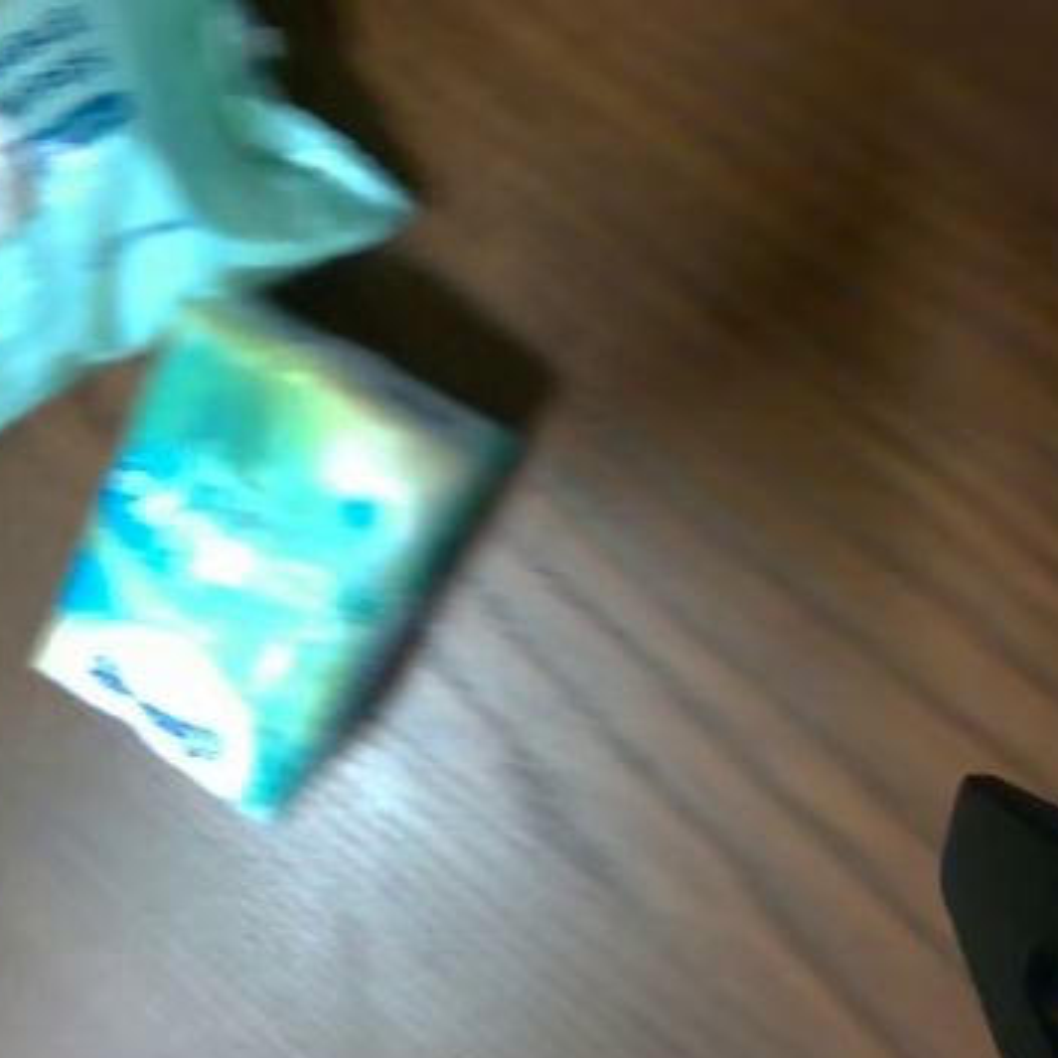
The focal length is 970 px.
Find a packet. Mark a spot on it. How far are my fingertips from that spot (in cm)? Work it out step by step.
Where the fingertips would meet: pixel (421, 886), depth ~ 9.5 cm
Packet: pixel (302, 478), depth ~ 14.2 cm
Forward = object depth - fingertip depth = 14.2 - 9.5 = 4.7 cm
Right of the fingertips ~ -1.8 cm
Down from the fingertips ~ -4.3 cm
Total distance = sqrt(forward**2 + right**2 + down**2) = sqrt(4.7**2 + (-1.8)**2 + (-4.3)**2) = 6.6 cm
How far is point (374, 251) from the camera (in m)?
0.161
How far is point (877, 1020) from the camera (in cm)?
15.8
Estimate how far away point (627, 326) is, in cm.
15.0
